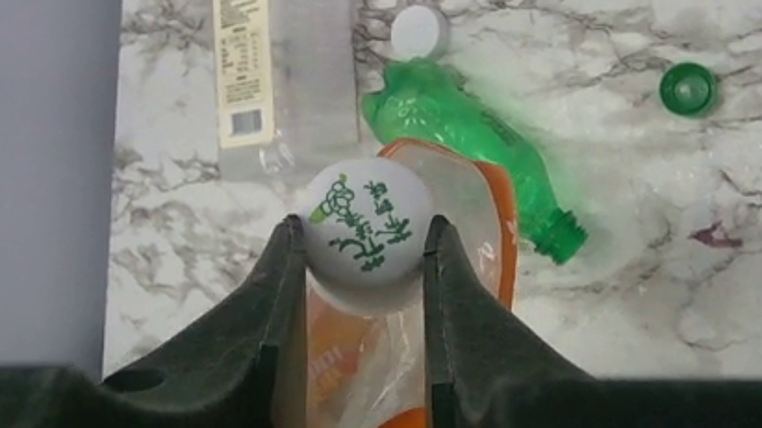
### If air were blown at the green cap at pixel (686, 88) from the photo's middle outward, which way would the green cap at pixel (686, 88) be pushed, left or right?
right

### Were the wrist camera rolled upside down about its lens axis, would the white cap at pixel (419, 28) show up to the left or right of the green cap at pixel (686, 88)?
right

